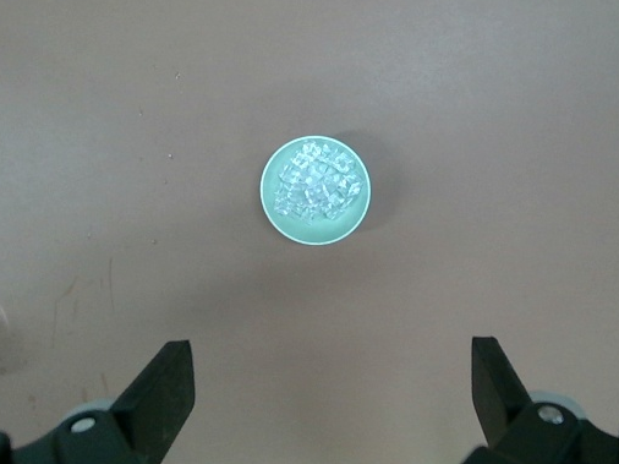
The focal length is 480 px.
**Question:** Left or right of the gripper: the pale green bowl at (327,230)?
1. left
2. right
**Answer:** 1

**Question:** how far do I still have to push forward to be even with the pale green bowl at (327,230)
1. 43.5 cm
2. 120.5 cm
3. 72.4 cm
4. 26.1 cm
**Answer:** 1

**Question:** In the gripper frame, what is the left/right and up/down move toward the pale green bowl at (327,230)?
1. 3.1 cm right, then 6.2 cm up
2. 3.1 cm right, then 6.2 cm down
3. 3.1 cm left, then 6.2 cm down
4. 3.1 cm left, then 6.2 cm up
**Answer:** 3

